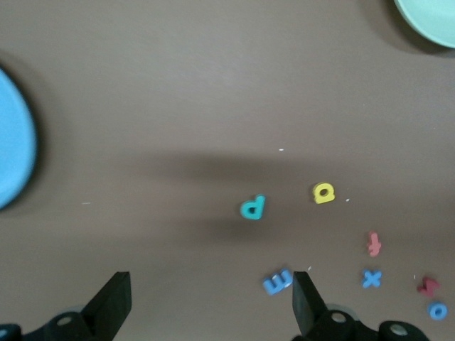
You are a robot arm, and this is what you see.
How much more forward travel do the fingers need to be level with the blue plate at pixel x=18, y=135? 15.1 cm
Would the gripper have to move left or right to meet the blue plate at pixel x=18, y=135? left
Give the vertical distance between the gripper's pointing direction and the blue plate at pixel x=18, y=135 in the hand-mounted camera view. 9.2 cm up
